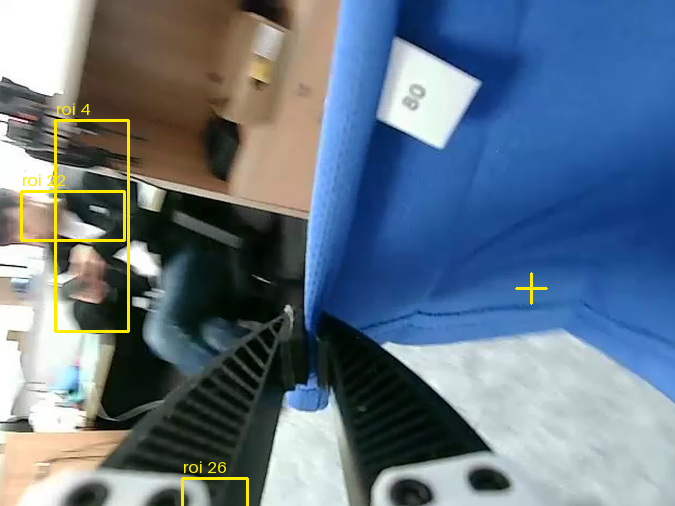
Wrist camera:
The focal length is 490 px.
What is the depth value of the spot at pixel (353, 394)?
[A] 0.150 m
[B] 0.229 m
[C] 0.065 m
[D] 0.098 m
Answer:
D
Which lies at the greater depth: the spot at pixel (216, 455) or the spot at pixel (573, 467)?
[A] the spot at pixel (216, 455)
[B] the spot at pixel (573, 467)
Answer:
B
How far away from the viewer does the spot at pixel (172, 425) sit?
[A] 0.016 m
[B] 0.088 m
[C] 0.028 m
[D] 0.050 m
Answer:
B
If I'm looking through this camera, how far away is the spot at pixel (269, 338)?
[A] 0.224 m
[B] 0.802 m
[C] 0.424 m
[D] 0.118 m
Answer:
D
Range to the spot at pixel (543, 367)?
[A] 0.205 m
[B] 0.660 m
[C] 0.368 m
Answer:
A
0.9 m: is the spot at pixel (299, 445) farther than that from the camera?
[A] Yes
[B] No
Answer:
B
